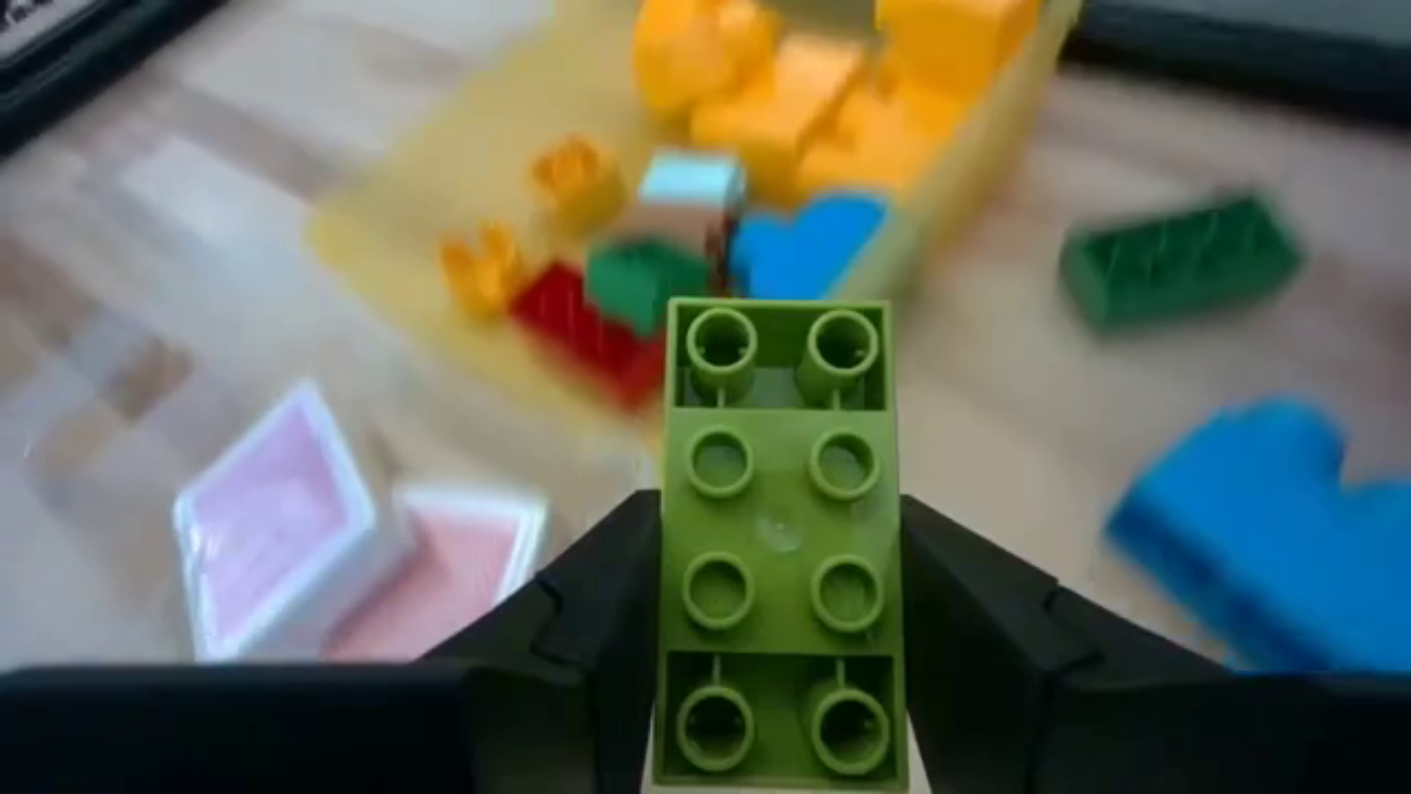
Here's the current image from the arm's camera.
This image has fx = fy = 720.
width of the green brick located at x=1162, y=267? I need it in meters.
Answer: 0.034 m
How far is the green brick located at x=1162, y=267 from where the picture was taken? I need it in meters.
Answer: 0.238 m
